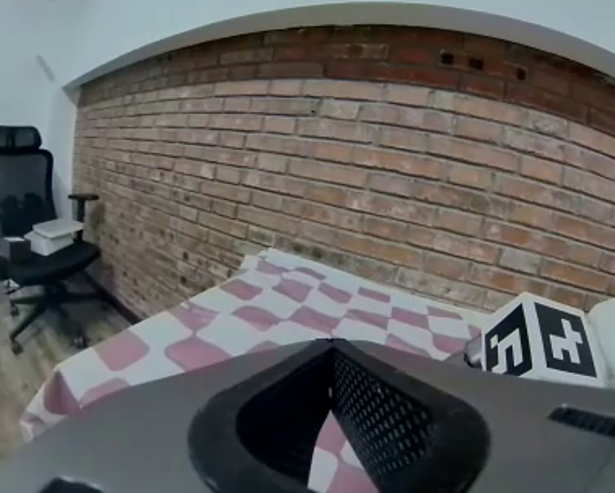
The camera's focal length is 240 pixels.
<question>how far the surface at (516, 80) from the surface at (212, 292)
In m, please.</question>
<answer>Approximately 0.873 m</answer>
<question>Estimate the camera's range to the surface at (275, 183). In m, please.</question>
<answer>Approximately 0.733 m</answer>
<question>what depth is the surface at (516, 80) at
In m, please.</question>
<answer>Approximately 0.397 m</answer>
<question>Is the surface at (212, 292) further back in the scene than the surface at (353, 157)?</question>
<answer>No</answer>
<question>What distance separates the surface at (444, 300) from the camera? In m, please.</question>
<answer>Approximately 0.603 m</answer>
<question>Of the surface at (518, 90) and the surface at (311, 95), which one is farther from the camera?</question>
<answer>The surface at (311, 95)</answer>
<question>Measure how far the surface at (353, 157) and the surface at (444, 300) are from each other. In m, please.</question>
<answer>Approximately 0.460 m</answer>
